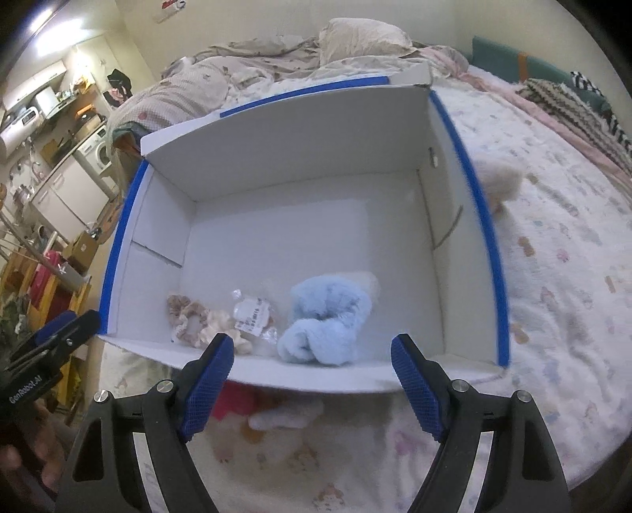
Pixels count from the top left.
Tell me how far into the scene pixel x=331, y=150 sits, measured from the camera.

Roughly 24.2 centimetres.

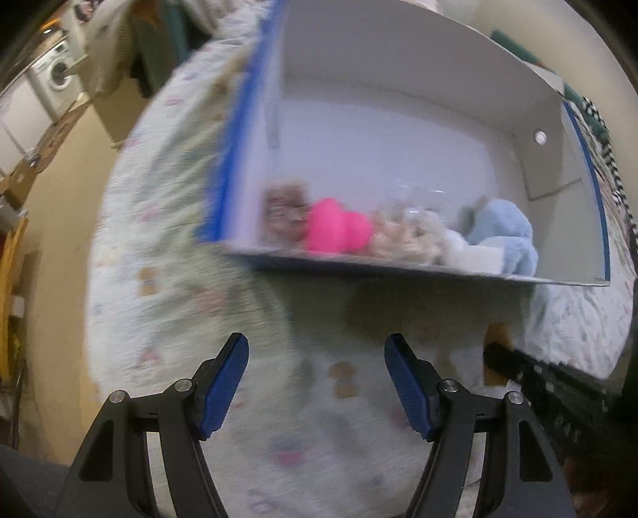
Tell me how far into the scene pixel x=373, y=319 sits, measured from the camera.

Roughly 17.9 centimetres.

